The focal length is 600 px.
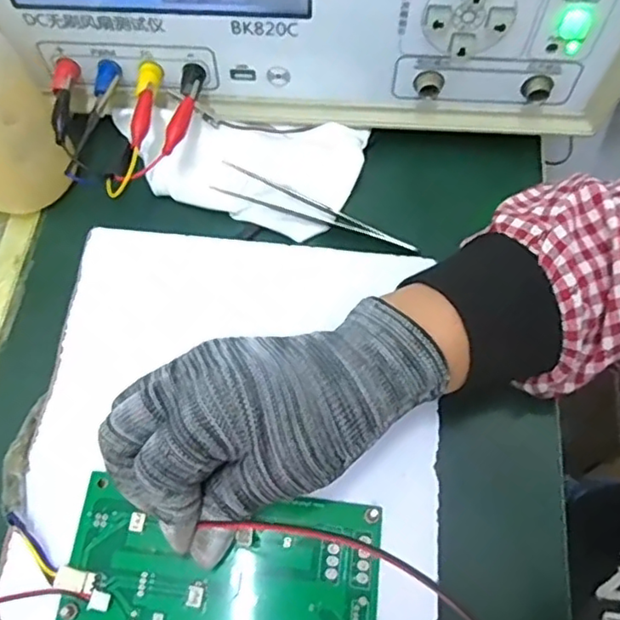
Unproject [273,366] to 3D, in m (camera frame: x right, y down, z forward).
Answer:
(-0.014, 0.022, 0.230)

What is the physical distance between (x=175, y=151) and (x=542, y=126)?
0.214 m

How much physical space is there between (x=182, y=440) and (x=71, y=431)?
0.339ft

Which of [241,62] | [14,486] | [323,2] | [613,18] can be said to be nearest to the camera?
[14,486]

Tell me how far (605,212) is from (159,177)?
238 millimetres

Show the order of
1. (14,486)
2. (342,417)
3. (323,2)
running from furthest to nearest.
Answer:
(323,2)
(14,486)
(342,417)

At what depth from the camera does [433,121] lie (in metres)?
0.367

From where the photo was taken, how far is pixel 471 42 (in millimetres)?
322

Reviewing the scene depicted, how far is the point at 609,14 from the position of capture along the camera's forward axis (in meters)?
0.305

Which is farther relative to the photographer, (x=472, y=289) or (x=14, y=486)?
(x=472, y=289)

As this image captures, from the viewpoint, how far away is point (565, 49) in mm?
325

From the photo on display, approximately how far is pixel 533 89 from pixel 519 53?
27mm

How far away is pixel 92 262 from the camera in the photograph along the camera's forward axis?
0.326 m

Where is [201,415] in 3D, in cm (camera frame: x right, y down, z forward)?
(-4.0, 3.9, 21.9)

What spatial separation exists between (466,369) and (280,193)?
6.08 inches

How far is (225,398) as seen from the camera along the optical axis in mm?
217

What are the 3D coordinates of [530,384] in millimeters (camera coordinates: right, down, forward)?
(106, 37, 295)

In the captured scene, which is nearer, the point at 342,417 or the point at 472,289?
the point at 342,417

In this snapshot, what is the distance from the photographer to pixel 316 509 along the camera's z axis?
268 mm

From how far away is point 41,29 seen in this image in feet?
1.092

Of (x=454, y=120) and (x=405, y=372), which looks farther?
(x=454, y=120)

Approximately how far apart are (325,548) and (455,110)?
0.255m

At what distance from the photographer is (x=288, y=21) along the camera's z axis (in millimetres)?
321
